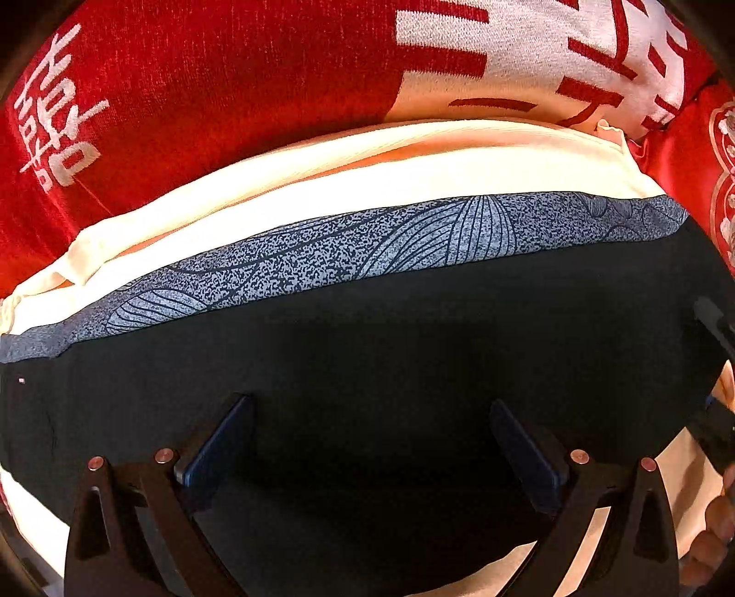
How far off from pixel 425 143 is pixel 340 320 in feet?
0.398

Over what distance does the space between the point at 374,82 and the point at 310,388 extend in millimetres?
166

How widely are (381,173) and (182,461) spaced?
0.166 m

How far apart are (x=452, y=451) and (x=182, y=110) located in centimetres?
23.0

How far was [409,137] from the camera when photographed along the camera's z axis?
149 millimetres

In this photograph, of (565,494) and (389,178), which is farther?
(389,178)

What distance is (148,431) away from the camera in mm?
109

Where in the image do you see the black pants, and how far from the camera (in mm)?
(367, 368), 119 mm

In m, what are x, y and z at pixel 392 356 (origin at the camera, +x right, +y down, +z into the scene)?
(0.010, 0.019, 0.121)

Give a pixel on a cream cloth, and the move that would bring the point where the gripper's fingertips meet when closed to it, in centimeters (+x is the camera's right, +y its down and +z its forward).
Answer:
[414,169], offset (2.6, -11.9, 2.0)

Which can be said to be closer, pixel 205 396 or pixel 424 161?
pixel 205 396

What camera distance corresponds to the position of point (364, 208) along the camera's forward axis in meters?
0.145

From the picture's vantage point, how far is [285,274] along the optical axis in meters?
0.118

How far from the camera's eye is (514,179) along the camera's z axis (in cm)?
14.7

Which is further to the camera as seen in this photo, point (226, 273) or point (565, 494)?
point (226, 273)

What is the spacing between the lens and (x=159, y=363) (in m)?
0.121

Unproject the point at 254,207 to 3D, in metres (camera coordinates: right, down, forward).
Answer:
(-0.069, -0.063, 0.150)

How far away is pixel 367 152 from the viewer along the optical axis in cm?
15.1

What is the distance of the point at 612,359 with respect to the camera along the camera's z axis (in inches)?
4.37
